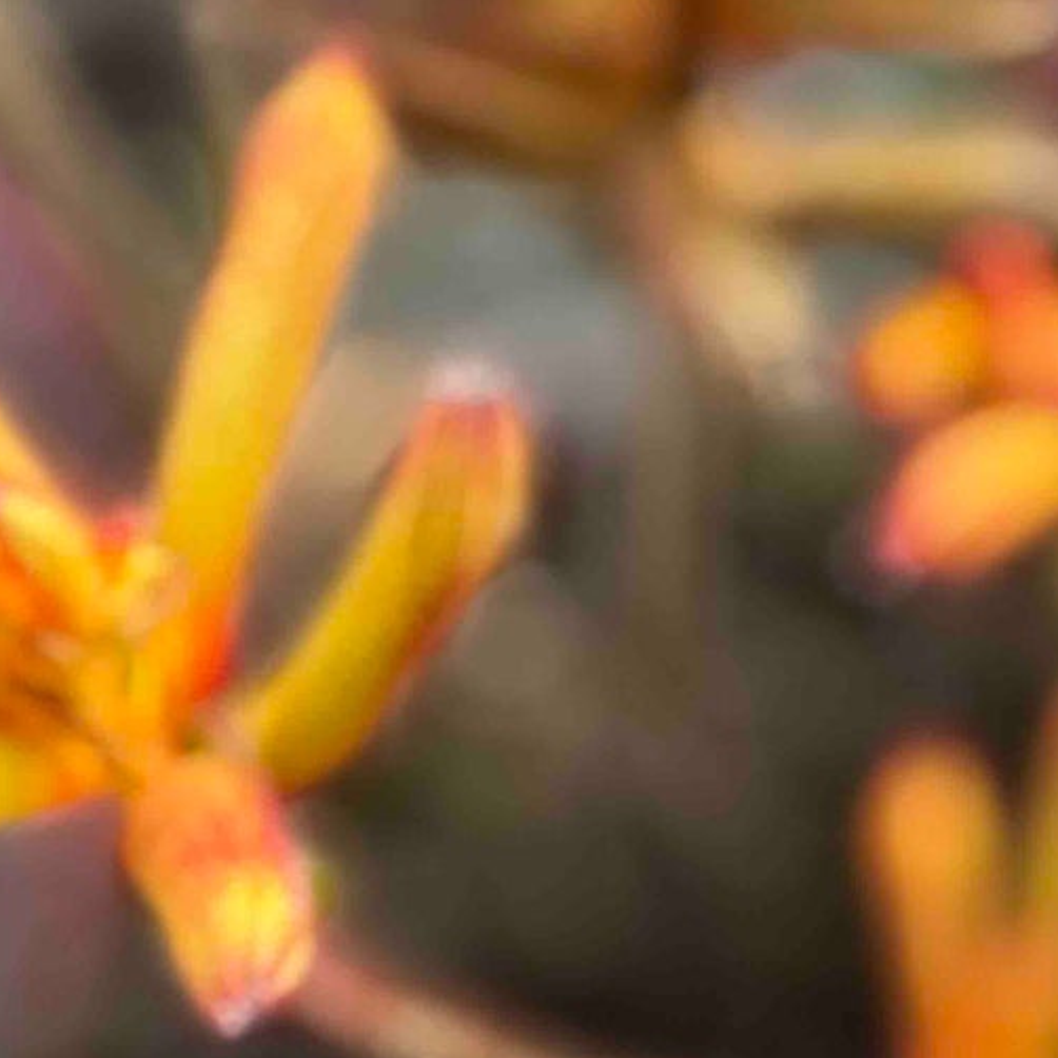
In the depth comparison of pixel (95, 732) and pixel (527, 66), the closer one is pixel (95, 732).
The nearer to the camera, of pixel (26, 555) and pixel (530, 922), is pixel (26, 555).
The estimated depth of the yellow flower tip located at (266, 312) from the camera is 0.306 m.
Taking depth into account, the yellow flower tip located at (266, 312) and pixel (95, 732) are 0.024 m apart.
